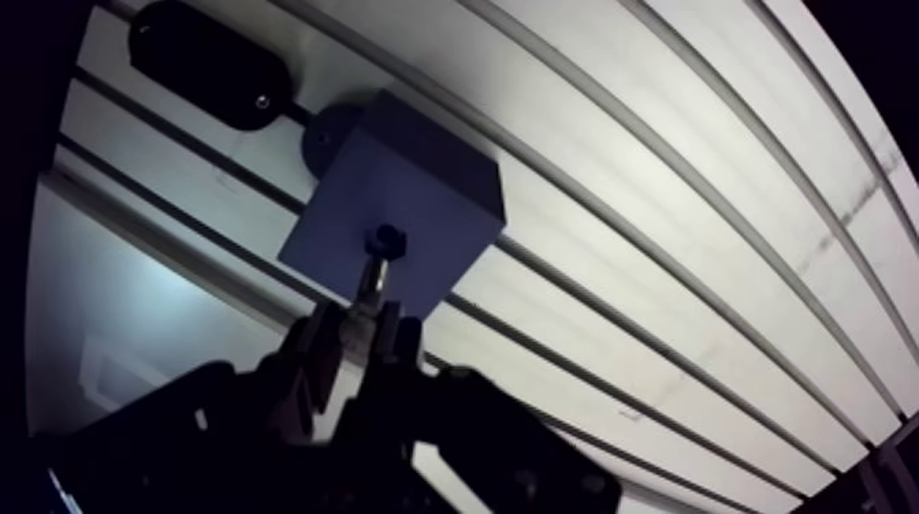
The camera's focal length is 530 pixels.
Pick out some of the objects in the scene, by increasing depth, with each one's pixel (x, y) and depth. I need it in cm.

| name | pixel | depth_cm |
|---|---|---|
| blue box | [397, 167] | 20.5 |
| black oblong plate | [178, 47] | 22.9 |
| dark blue round disc | [326, 133] | 25.8 |

